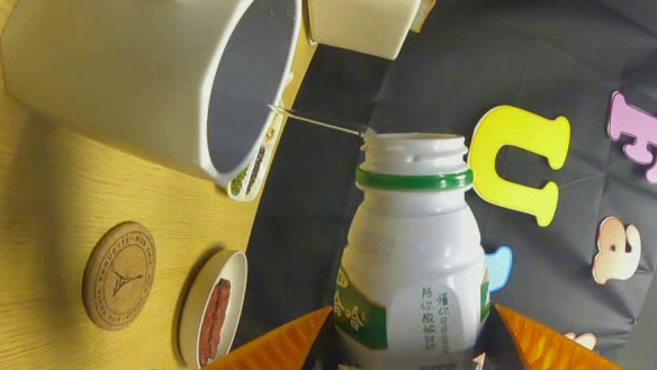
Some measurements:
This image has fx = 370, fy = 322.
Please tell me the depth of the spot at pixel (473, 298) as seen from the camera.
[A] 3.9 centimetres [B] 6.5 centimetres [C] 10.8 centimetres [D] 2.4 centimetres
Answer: C
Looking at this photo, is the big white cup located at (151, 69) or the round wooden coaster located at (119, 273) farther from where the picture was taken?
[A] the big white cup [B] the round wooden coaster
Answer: B
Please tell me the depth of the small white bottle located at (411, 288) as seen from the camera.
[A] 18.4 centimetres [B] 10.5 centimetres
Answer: B
